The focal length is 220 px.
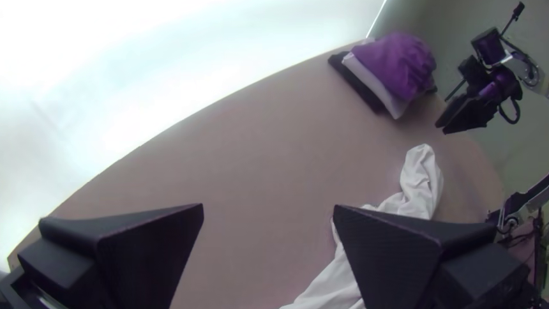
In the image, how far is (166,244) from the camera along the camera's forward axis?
68mm

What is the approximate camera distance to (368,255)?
73mm

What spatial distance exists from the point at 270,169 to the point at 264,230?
0.308 ft

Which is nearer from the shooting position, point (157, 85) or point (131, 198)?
point (131, 198)

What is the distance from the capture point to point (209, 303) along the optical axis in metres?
0.232

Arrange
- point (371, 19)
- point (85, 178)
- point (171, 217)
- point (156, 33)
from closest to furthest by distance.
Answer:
point (171, 217), point (156, 33), point (85, 178), point (371, 19)

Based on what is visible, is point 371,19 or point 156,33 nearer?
point 156,33

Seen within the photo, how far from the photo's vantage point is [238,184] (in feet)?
1.046

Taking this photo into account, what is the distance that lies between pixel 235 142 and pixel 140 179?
16.4 cm

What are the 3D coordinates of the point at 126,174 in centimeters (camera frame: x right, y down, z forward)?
(-23.3, 3.2, 29.1)

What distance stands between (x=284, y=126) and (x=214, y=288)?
0.922 feet

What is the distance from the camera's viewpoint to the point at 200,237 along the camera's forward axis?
27.3 cm

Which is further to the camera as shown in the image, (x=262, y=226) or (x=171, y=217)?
(x=262, y=226)

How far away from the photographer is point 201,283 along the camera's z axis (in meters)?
0.243

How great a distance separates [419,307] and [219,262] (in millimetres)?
268

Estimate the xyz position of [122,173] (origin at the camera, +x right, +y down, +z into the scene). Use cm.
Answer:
(-24.1, 3.1, 29.0)

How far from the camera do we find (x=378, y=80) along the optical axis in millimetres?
416

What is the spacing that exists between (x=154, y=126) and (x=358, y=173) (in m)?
0.447

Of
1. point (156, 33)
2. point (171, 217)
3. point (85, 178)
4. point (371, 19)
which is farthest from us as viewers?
point (371, 19)

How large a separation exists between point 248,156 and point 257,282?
7.42 inches

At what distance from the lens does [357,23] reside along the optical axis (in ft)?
2.444

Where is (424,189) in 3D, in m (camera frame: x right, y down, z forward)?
(0.280, 0.064, 0.338)

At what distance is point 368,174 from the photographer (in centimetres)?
36.6
